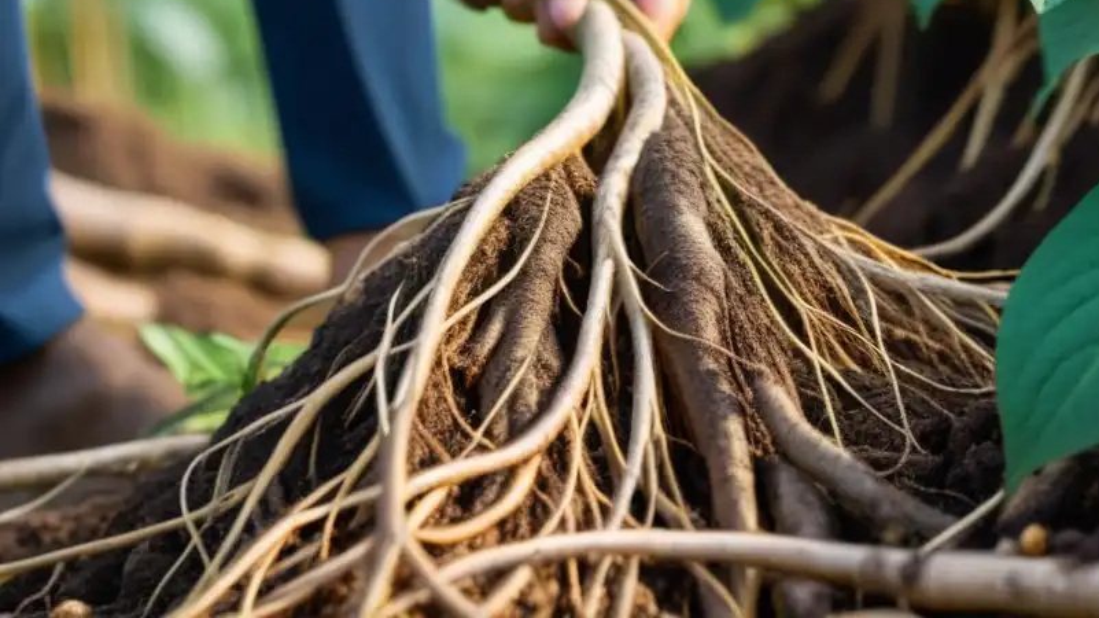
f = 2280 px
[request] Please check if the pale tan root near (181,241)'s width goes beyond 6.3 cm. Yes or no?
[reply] no
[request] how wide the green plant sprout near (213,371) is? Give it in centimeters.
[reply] 6.6 cm
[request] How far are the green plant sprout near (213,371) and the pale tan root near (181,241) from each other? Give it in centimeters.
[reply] 63.4 cm
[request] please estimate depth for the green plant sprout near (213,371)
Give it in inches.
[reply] 47.2 in
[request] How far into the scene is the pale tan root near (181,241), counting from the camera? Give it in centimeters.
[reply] 181.2 cm
